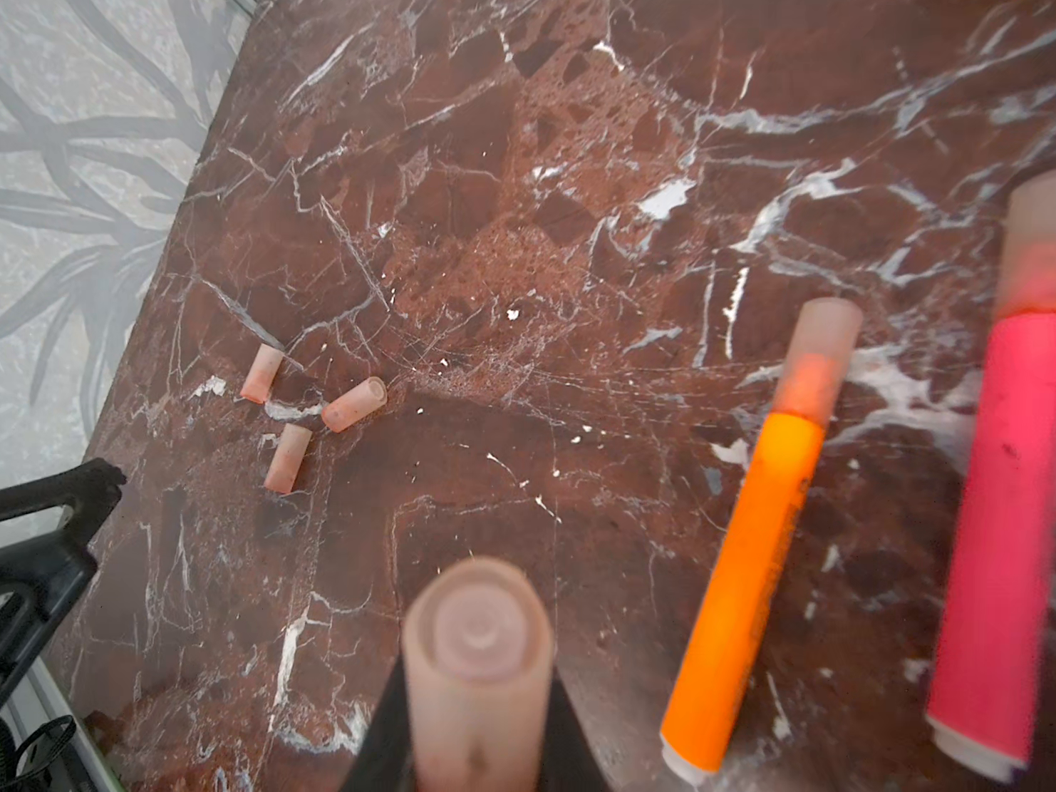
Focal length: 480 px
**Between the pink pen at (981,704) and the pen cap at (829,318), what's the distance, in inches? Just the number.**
3.6

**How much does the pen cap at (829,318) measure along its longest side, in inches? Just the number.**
1.4

